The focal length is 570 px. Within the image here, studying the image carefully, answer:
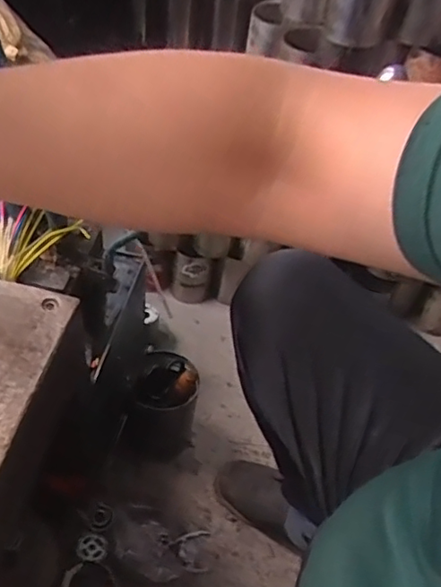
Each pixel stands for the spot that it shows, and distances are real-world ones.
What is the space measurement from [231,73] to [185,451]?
0.794 m

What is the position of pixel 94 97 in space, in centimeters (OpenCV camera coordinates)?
(-7.0, -10.0, 32.4)

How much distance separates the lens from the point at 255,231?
14.69 inches

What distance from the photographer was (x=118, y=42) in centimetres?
163.3

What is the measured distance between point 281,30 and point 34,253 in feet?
1.691

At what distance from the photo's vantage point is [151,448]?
0.985 metres

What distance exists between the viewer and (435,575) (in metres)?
0.303

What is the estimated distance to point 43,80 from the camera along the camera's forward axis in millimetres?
321

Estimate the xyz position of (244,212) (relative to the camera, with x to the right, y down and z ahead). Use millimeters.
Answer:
(11, -43, 359)

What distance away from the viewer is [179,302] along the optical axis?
1281mm

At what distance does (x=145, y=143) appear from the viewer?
1.095 feet

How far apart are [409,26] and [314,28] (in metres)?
0.130

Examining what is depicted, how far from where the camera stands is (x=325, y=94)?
13.31 inches

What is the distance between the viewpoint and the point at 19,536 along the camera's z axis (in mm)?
740

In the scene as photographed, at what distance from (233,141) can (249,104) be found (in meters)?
0.018

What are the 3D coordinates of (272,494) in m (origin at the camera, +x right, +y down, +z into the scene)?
(0.086, 0.337, 0.918)

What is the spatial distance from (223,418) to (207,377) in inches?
3.67
